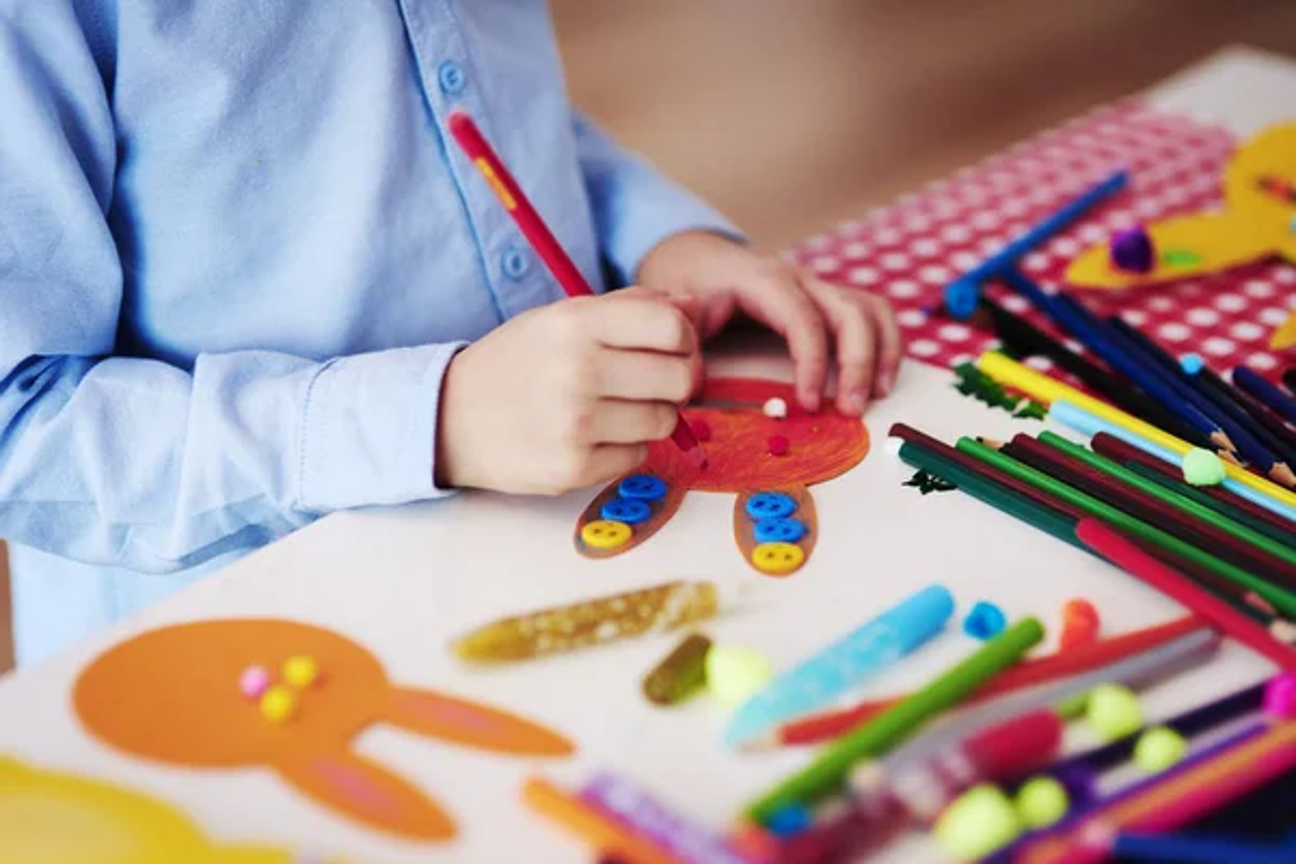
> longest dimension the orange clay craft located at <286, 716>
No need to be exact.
137 mm
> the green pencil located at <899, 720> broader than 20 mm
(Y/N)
N
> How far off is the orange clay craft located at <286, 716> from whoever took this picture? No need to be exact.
568 mm
